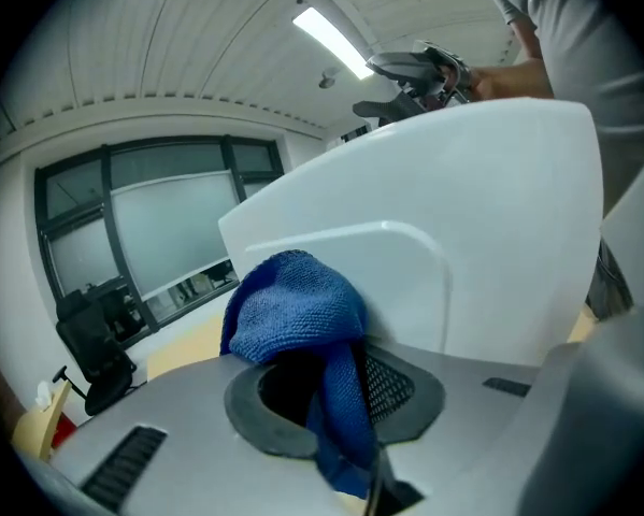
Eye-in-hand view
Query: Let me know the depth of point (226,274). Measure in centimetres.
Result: ~217.0 cm
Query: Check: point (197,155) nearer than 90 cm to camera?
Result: no
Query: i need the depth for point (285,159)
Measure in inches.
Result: ~104.8 in
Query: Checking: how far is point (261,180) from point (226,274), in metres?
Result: ~1.665 m
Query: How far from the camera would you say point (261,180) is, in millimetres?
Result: ~2571 mm
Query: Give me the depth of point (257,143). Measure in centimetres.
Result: ~247.7 cm
